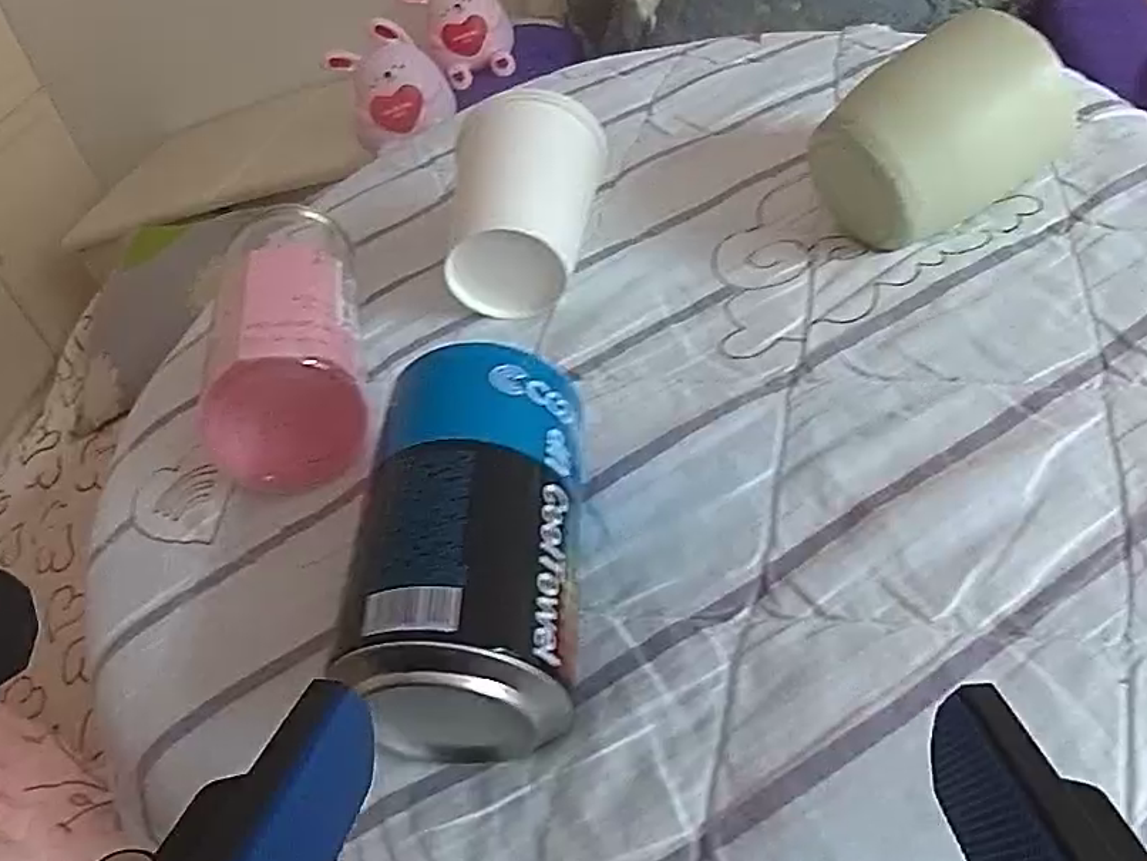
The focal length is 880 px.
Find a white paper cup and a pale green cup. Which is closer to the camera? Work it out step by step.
White paper cup: pixel (524, 199), depth ≈ 34.5 cm
Pale green cup: pixel (944, 121), depth ≈ 30.6 cm
Compare the depths: 30.6 < 34.5
Closer to the camera: pale green cup
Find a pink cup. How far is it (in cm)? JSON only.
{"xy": [289, 370], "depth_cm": 29.7}
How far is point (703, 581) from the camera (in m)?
0.253
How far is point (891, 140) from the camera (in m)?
0.304
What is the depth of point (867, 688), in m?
0.214
